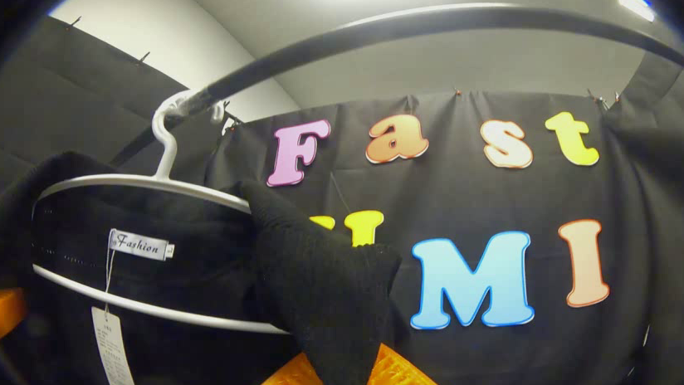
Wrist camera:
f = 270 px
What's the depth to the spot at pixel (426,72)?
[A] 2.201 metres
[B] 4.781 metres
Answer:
A
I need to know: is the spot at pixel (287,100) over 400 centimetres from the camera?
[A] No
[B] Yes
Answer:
A
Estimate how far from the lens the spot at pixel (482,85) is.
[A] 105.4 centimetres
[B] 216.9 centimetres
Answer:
B
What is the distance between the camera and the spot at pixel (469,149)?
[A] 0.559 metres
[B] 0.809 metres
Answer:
B
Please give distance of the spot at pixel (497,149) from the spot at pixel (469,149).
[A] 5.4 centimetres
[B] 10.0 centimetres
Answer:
B
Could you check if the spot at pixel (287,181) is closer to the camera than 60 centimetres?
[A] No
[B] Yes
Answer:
A
